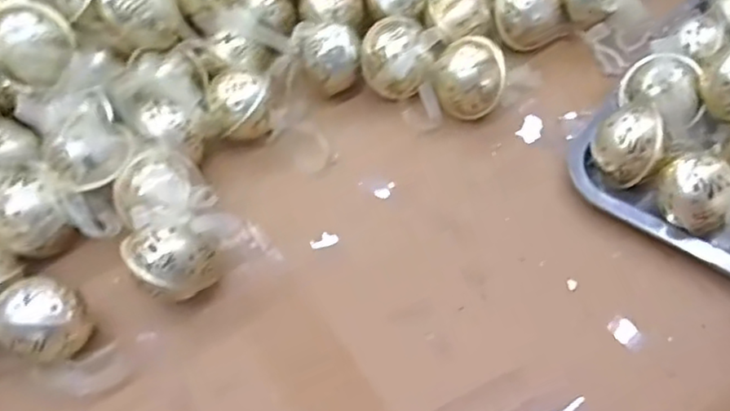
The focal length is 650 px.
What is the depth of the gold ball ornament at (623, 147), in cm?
46.0
